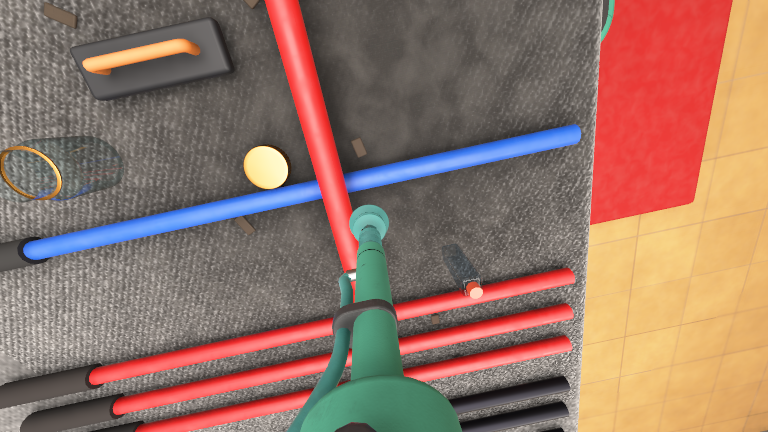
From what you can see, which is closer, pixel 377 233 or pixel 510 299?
pixel 377 233

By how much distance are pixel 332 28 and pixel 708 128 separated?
5.272 ft

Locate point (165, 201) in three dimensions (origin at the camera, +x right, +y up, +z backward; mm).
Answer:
(-293, 19, -374)

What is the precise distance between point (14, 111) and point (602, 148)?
149.9cm

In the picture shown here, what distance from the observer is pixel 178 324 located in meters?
0.440

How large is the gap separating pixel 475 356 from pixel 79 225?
2.056 ft

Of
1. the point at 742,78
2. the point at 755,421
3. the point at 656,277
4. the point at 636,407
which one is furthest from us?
the point at 755,421

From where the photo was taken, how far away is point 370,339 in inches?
3.90

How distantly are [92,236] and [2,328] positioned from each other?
0.842ft

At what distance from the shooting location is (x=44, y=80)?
1.046 ft

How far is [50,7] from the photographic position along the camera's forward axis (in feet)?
0.965

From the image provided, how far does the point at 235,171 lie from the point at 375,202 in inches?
7.46

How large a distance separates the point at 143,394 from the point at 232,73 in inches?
21.07

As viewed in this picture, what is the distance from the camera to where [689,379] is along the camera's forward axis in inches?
64.48

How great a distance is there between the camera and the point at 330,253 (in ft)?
1.365

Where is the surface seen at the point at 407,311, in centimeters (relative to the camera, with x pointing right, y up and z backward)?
(3.6, -14.8, -43.1)

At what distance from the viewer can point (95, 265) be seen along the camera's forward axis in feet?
1.305

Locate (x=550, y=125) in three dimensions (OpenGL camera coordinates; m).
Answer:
(0.223, 0.121, -0.374)

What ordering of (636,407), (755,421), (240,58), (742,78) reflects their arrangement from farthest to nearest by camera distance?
1. (755,421)
2. (636,407)
3. (742,78)
4. (240,58)

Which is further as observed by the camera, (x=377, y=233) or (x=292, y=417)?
(x=292, y=417)

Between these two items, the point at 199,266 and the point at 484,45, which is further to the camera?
the point at 199,266

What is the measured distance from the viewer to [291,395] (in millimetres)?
488

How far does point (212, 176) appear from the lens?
0.367 m
